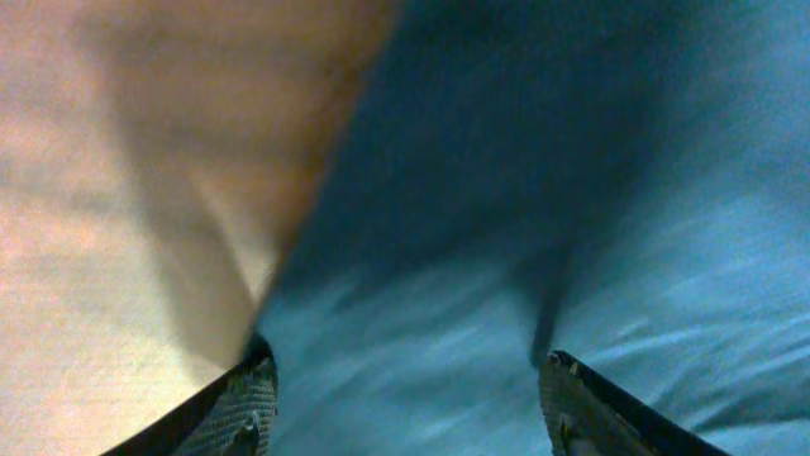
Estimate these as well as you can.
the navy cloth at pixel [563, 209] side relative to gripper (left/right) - right
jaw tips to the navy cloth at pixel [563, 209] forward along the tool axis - 0.010 metres
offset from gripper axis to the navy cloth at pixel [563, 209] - right 0.034 metres / up 0.037 metres
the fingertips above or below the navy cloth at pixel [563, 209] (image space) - below
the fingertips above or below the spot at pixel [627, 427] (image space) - above
